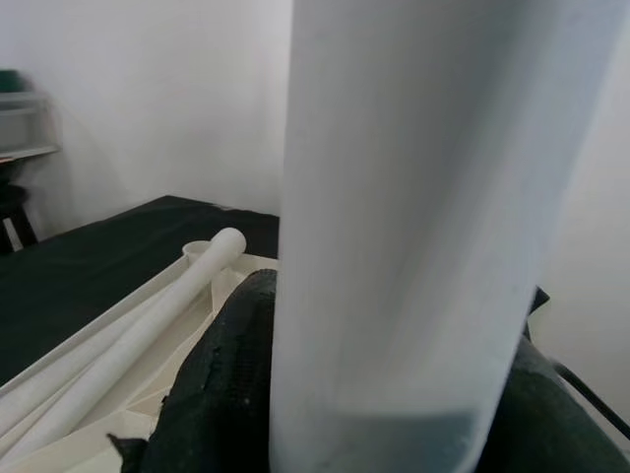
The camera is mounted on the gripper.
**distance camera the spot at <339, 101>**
5 cm

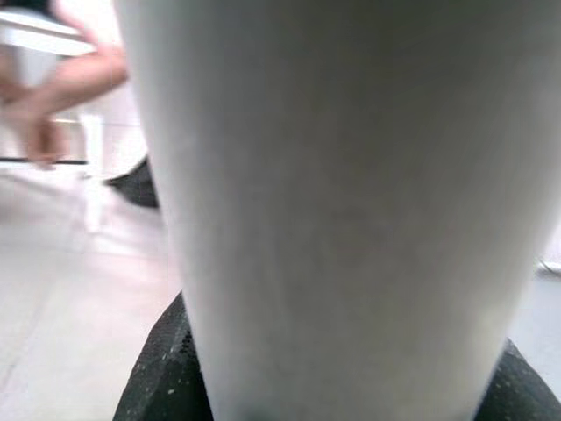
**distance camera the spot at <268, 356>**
6 cm

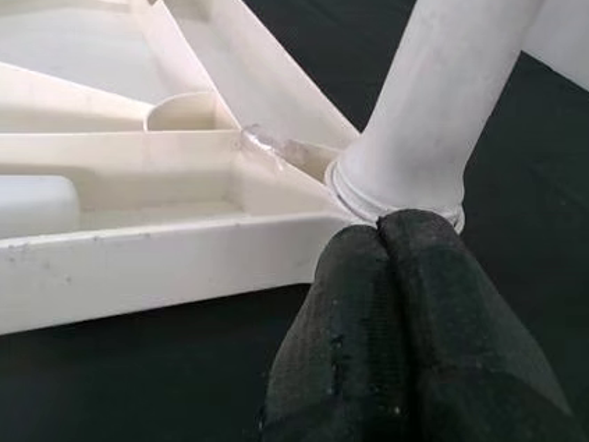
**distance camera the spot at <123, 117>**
23 cm

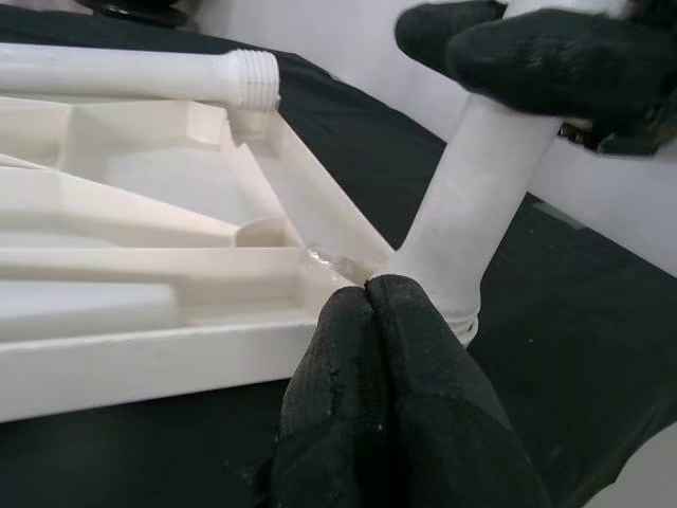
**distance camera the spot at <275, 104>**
39 cm

